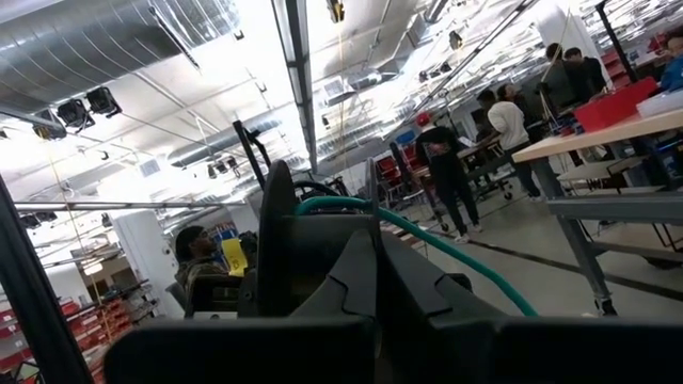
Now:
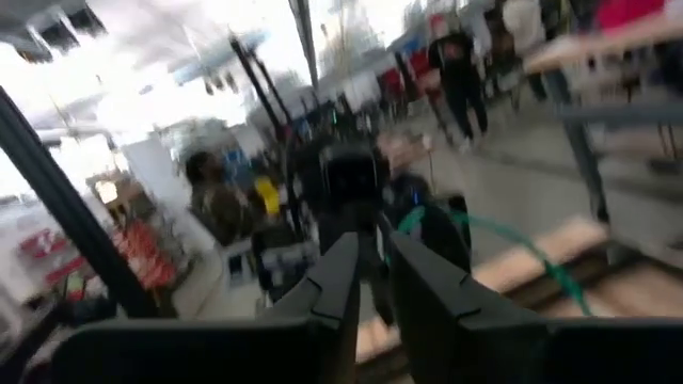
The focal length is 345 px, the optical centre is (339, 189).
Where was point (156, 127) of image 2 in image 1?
[154, 202]
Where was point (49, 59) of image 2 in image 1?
[62, 136]
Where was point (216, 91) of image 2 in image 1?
[218, 174]
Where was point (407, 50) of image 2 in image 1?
[402, 141]
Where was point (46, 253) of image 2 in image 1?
[10, 333]
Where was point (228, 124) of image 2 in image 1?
[225, 201]
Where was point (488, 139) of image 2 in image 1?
[480, 231]
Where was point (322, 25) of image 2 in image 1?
[323, 115]
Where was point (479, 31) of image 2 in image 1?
[469, 127]
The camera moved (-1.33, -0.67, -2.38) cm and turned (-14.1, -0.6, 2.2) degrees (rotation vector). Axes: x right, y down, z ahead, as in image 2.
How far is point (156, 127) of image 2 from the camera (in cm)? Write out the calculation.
Same point in image 1: (154, 202)
Lens distortion: small
Corrected for the turn = (154, 202) rotated by (14.1, 0.6, -2.2) degrees = (154, 123)
Disparity in y = 123 - 127 = -4 px, too small to triangulate
Depth by eye: about 432.3 cm
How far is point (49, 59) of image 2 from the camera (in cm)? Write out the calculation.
Same point in image 1: (62, 136)
Lens distortion: small
Corrected for the turn = (62, 136) rotated by (14.1, 0.6, -2.2) degrees = (46, 56)
Disparity in x = 46 - 49 = -3 px, too small to triangulate
Depth by eye: about 288.8 cm
